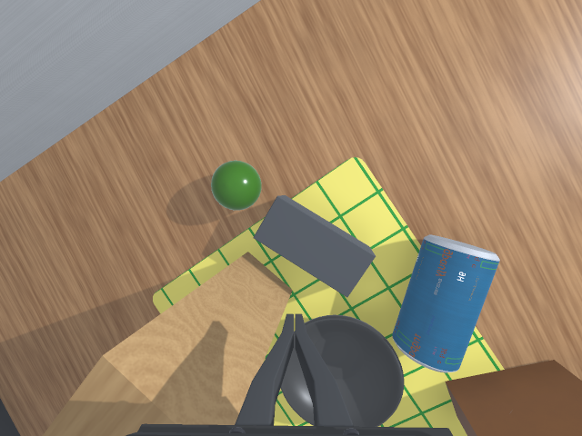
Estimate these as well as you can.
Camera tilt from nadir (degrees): 11
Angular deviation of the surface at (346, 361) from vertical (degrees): 90
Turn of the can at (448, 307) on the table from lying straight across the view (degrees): 76
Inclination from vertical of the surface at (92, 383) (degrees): 90
